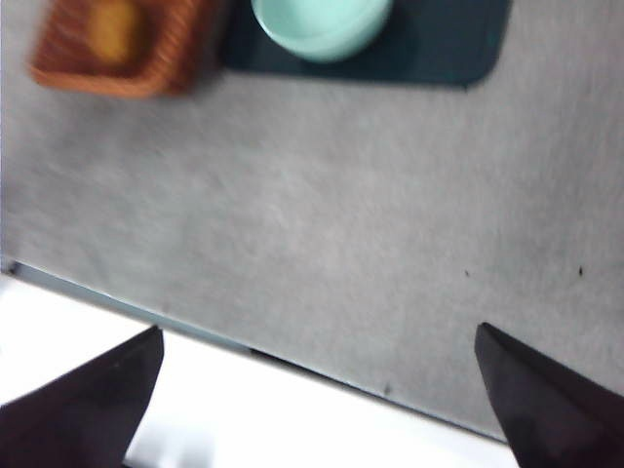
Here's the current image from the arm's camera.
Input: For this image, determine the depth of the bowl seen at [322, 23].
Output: 41 cm
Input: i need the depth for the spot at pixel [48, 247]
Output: 49 cm
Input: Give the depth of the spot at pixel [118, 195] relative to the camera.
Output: 46 cm
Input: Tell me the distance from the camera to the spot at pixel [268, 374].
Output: 38 cm
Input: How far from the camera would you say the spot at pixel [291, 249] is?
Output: 39 cm
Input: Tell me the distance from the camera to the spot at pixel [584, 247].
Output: 31 cm
